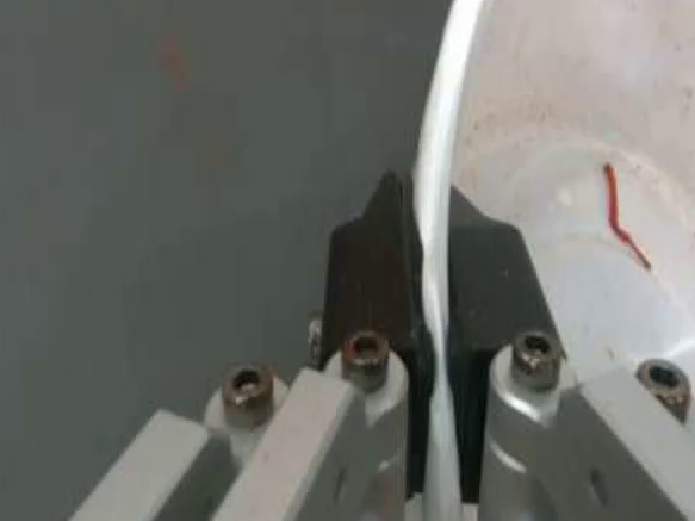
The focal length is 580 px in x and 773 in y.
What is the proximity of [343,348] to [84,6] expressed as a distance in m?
0.189

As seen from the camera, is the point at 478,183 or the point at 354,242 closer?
the point at 354,242

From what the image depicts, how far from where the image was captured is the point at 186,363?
20.5cm

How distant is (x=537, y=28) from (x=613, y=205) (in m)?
0.062

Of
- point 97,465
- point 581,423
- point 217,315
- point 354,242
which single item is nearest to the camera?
point 581,423

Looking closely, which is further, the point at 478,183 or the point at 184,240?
the point at 184,240

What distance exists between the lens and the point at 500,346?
0.093 meters

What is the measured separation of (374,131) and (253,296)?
8.0 cm

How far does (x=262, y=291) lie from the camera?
0.220m

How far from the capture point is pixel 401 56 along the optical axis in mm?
270

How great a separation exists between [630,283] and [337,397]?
15.9cm

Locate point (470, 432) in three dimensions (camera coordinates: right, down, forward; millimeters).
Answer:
(21, 21, 98)

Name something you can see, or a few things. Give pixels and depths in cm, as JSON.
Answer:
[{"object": "thin red shell scrap", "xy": [614, 218], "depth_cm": 20.6}]

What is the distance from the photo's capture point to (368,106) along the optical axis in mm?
257

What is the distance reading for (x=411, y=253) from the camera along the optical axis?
0.110m

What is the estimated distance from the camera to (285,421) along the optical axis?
7.6cm

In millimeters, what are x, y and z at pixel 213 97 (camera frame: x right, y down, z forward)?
(-54, -50, 234)

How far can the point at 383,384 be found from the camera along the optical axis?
9.0 cm
